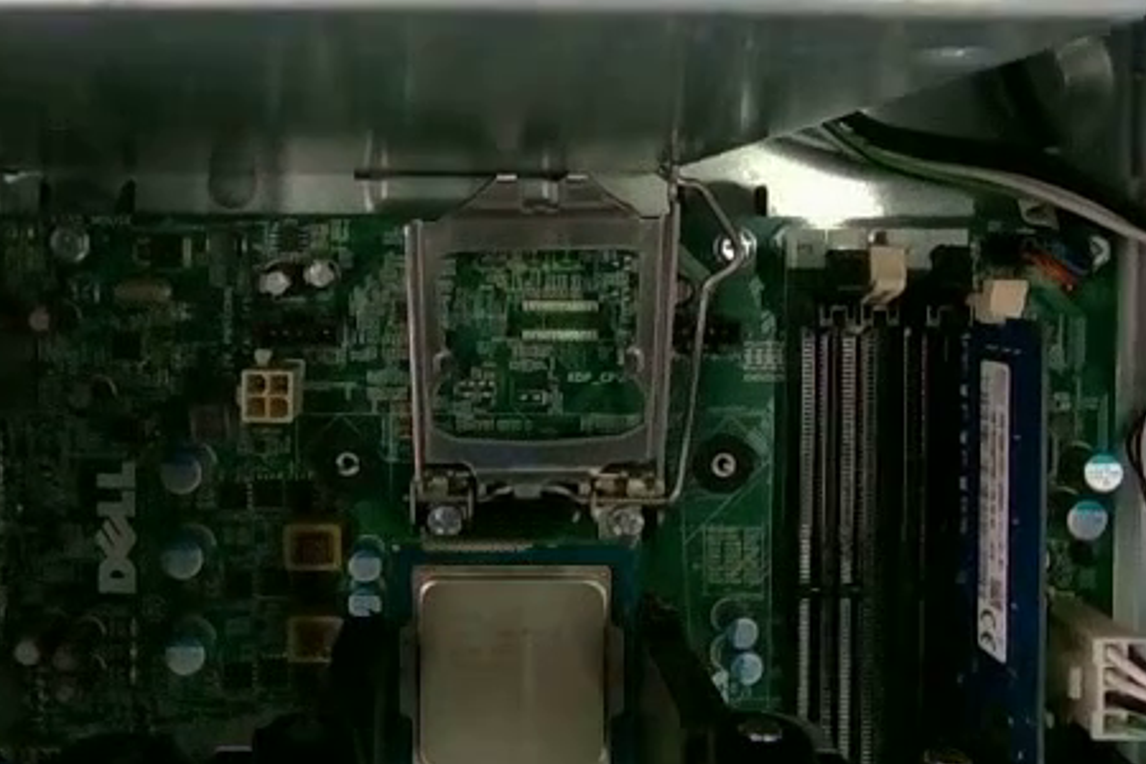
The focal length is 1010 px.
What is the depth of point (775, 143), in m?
0.21
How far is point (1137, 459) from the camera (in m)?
0.21
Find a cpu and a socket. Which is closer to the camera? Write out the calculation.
Cpu: pixel (515, 668), depth ≈ 15.1 cm
Socket: pixel (546, 355), depth ≈ 20.3 cm
Comparison: 15.1 < 20.3
Closer: cpu
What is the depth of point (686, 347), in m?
0.20
